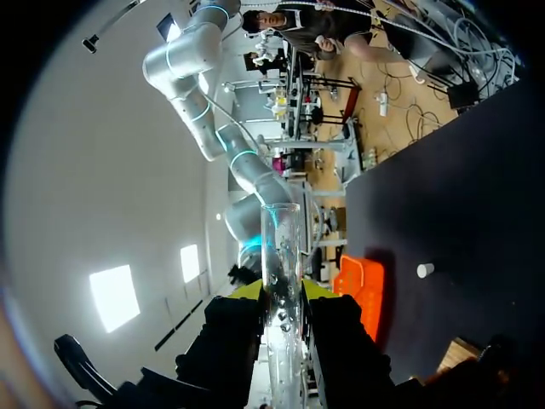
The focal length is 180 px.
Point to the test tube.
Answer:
(280, 256)

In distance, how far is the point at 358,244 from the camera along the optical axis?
0.528 metres

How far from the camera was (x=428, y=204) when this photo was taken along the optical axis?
22.5 cm

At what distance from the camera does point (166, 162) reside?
229.0 centimetres

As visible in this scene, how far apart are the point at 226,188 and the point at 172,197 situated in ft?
9.003

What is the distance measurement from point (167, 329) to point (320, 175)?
4.206 m

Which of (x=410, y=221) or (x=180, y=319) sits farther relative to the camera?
(x=180, y=319)

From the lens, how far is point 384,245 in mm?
374

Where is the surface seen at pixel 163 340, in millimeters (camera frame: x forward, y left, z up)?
(1609, 1620, -1737)

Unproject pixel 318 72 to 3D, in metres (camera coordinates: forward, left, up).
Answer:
(3.143, -0.852, 3.205)

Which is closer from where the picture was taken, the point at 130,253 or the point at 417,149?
the point at 417,149

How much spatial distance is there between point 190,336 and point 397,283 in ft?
11.141

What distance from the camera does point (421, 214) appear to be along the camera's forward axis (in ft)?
0.806

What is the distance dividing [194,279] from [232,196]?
115.67 inches

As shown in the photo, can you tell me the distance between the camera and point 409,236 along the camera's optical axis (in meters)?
0.280

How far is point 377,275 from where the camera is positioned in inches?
13.99

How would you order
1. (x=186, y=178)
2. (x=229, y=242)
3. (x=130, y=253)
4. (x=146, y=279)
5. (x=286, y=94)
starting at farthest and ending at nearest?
1. (x=229, y=242)
2. (x=286, y=94)
3. (x=186, y=178)
4. (x=146, y=279)
5. (x=130, y=253)

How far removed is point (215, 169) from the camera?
4224 millimetres
